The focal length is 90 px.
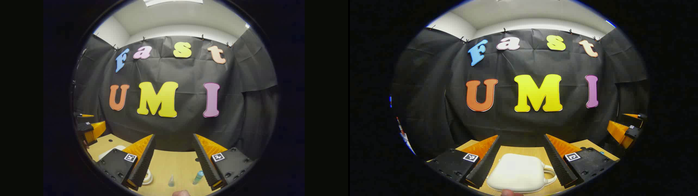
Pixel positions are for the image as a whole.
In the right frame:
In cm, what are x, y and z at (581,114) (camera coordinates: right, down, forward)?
(45.1, 13.6, 54.7)

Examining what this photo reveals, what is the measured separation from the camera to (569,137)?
0.553 metres

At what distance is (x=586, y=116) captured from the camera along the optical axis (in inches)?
21.37

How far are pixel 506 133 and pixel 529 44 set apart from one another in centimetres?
84.6

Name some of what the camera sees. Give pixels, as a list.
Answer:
- closed suitcase (518, 172)

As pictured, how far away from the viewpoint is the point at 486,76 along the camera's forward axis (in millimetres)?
625

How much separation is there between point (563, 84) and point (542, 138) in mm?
470

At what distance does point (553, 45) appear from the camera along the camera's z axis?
1.971 feet

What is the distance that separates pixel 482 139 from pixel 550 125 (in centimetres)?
56.1

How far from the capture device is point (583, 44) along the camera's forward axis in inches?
21.52

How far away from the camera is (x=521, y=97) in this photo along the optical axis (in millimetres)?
583

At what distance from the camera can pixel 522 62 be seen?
607mm

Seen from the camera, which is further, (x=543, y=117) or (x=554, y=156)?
(x=543, y=117)

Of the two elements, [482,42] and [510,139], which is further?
[482,42]

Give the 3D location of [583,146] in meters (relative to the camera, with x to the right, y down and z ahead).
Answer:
(0.468, 0.419, 0.449)

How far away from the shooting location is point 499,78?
0.611 metres

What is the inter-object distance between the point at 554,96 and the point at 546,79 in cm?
15.0
